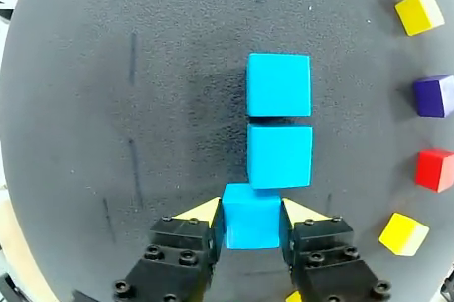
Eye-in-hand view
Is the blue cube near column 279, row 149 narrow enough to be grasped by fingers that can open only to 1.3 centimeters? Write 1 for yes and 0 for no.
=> 0
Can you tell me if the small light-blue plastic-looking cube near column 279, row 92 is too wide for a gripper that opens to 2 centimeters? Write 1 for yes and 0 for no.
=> 1
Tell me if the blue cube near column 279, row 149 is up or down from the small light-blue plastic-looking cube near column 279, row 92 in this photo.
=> Down
